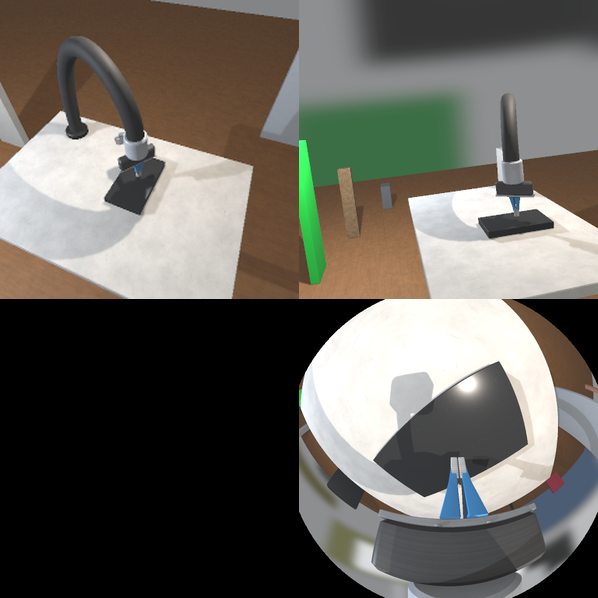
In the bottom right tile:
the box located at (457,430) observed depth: 11 cm
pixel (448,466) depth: 14 cm
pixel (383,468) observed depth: 14 cm
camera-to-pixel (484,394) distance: 9 cm
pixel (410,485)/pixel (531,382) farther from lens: Pixel (410,485)
